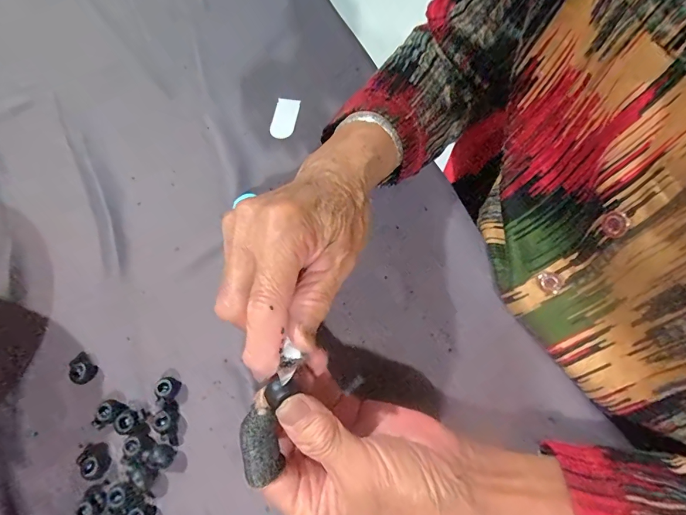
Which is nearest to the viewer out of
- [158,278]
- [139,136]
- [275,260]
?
[275,260]

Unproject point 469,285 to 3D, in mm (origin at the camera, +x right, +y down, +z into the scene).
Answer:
(101, 23, 317)

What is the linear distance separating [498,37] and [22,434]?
43.5 centimetres

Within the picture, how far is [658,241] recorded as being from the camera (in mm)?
203

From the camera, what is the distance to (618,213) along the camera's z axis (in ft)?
0.727

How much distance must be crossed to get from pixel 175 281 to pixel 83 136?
0.177 metres

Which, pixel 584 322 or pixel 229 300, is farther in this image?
pixel 584 322

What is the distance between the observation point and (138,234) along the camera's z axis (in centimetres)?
34.0

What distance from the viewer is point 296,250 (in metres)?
0.192

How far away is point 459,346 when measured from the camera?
298 mm

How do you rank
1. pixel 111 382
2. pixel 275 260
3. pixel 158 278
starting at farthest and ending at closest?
pixel 158 278 > pixel 111 382 > pixel 275 260

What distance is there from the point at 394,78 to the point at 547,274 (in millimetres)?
192

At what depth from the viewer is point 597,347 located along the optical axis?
10.41 inches

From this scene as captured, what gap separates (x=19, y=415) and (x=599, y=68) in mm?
420

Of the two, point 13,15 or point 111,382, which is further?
point 13,15

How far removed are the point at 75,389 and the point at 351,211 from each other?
239 millimetres

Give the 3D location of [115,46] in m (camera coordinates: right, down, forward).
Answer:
(-0.384, -0.357, 0.674)

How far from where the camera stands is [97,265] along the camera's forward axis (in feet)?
1.088

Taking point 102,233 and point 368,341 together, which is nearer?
point 368,341

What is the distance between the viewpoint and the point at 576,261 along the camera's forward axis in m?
0.270

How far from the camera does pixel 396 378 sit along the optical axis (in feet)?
0.936

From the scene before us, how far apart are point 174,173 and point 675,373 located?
39.2 centimetres

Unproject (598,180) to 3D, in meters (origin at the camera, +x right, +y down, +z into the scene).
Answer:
(0.146, -0.044, 0.228)
